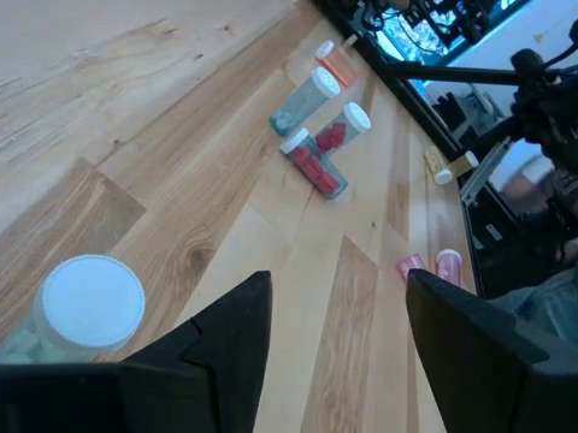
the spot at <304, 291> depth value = 26.1cm
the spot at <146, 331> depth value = 17.5cm
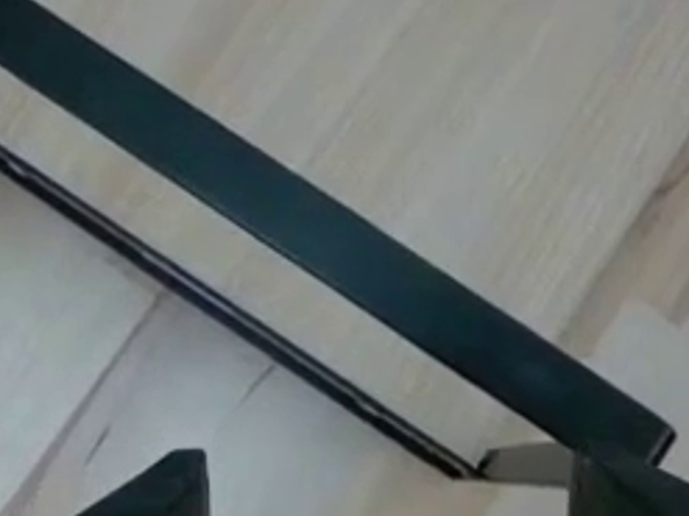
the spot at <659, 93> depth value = 28.2cm
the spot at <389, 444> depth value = 29.8cm
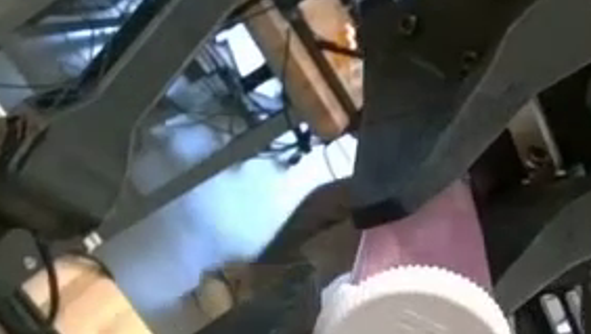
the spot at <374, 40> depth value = 17.3cm
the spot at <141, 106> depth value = 45.6cm
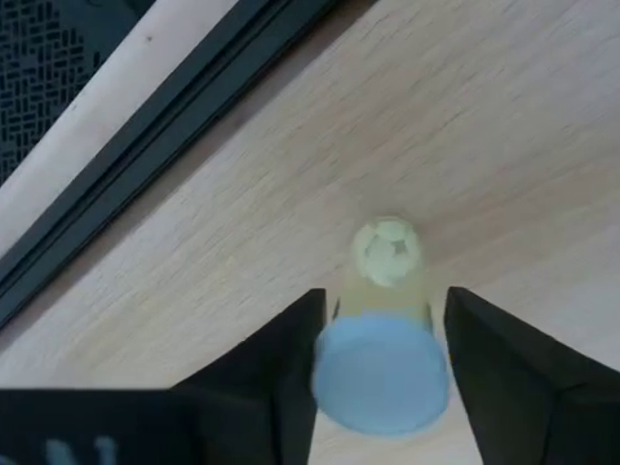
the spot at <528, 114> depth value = 10.6cm
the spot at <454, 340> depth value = 9.3cm
